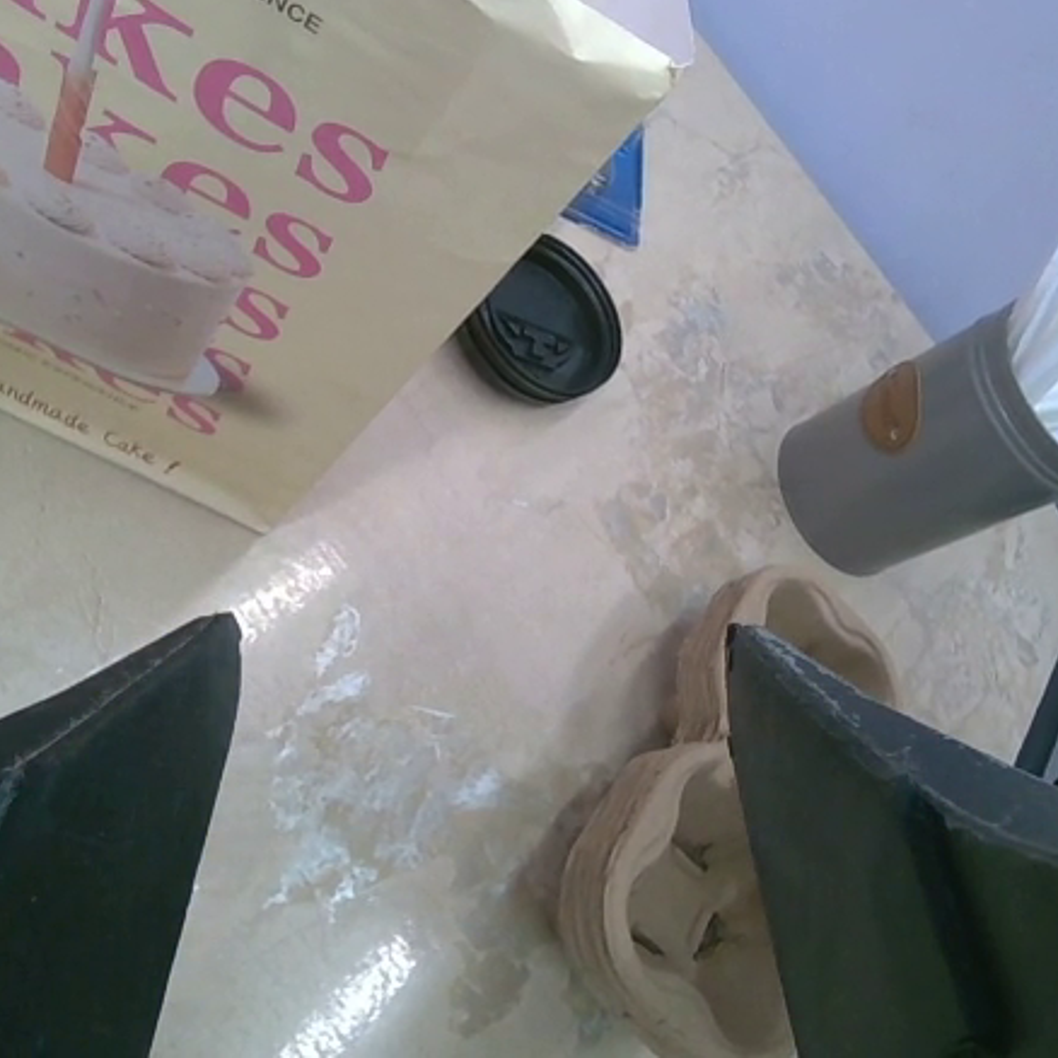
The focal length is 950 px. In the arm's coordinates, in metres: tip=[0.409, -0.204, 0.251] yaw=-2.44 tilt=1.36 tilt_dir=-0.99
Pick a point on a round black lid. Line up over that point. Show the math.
Round black lid: pixel (544, 339)
Where the gripper would land: (185, 829)
Gap right in the picture ≈ 0.137 m
Gap up in the picture ≈ 0.247 m
Picture right, in the arm's axes = (cos(yaw), sin(yaw)) = (cos(-2.44), sin(-2.44)) = (-0.764, -0.645)
Picture up, in the arm's axes = (-sin(yaw), cos(yaw)) = (0.645, -0.764)
Move = gap right × picture right + gap up × picture up = 0.137 × (-0.764, -0.645) + 0.247 × (0.645, -0.764) = (0.055, -0.277) m
New position = tip + move = (0.409, -0.204) + (0.055, -0.277) = (0.464, -0.481) m
Distance to move = √(0.055² + (-0.277)²) = 0.282 m
Lined up before moving (within 0.02 m)? 0.282 ≥ 0.02, so no
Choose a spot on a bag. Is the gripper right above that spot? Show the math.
Bag: pixel (163, 175)
Where the gripper would land: (185, 829)
Gap right in the picture ≈ -0.060 m
Gap up in the picture ≈ 0.128 m
Picture right, in the arm's axes = (cos(yaw), sin(yaw)) = (cos(-2.44), sin(-2.44)) = (-0.764, -0.645)
Picture up, in the arm's axes = (-sin(yaw), cos(yaw)) = (0.645, -0.764)
Move = gap right × picture right + gap up × picture up = -0.060 × (-0.764, -0.645) + 0.128 × (0.645, -0.764) = (0.128, -0.059) m
New position = tip + move = (0.409, -0.204) + (0.128, -0.059) = (0.537, -0.263) m
Distance to move = √(0.128² + (-0.059)²) = 0.141 m
Lined up (within 0.02 m)? 0.141 ≥ 0.02, so no
